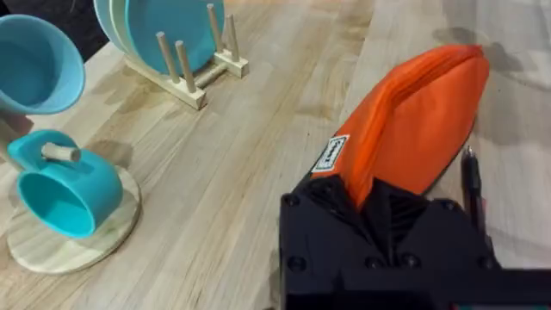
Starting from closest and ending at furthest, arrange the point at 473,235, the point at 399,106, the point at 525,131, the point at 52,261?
the point at 473,235 → the point at 399,106 → the point at 52,261 → the point at 525,131

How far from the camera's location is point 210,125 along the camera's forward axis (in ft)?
1.062

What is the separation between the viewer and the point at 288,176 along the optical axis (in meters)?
0.286

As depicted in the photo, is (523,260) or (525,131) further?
(525,131)

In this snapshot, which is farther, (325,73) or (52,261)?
(325,73)

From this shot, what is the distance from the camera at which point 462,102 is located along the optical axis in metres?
0.234

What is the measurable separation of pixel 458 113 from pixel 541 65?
0.803 feet

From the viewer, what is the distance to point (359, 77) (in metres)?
0.365

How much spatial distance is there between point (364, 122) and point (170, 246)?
175 mm

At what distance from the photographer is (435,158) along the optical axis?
22.7cm

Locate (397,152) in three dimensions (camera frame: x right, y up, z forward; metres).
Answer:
(0.085, 0.004, 0.214)

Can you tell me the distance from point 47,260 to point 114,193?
0.292 feet

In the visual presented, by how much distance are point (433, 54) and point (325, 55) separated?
0.181 meters

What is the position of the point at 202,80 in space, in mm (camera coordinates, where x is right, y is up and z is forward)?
(-79, 87, 351)

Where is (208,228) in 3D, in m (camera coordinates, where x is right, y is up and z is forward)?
(-0.053, -0.058, 0.257)

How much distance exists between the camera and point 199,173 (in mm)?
289

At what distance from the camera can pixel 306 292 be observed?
103mm

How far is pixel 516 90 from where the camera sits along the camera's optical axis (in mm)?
349

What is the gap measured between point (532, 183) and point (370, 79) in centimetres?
18.4

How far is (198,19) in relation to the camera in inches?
13.13

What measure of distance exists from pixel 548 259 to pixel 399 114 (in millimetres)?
167

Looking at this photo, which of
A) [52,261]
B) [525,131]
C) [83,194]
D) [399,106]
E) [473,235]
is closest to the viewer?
[473,235]
